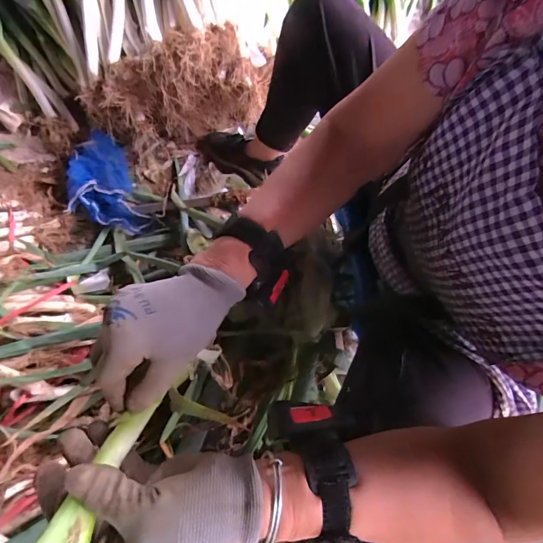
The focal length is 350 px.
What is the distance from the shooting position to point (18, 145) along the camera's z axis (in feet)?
3.027

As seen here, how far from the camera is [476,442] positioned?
0.280 meters

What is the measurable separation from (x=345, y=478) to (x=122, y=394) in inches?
7.02

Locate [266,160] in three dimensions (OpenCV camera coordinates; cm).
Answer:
(-1.2, -26.4, 83.2)

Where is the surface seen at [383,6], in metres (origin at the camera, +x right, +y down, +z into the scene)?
(0.348, -0.823, 1.092)

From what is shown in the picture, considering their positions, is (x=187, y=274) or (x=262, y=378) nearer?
(x=187, y=274)

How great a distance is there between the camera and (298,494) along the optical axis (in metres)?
0.245

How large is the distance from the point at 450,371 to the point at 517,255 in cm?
21.6

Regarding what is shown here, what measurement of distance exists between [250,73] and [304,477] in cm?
83.5

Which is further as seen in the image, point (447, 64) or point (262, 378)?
point (262, 378)

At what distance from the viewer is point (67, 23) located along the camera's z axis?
0.954m

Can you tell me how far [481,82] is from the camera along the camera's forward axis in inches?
8.85

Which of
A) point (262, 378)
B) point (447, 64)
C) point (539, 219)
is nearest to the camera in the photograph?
point (539, 219)

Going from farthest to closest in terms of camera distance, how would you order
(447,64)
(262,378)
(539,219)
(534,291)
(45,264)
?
(45,264), (262,378), (447,64), (534,291), (539,219)

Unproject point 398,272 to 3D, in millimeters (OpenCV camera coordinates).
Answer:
(149, 1, 414)

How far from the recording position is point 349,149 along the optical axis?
1.046 ft

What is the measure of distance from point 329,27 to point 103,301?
2.102 ft

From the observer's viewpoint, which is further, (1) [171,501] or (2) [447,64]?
(2) [447,64]

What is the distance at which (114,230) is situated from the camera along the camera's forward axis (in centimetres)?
80.3

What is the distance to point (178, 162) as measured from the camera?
914 mm

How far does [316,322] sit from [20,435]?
521 millimetres

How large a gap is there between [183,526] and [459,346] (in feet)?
1.070

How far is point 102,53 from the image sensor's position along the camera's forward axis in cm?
99.9
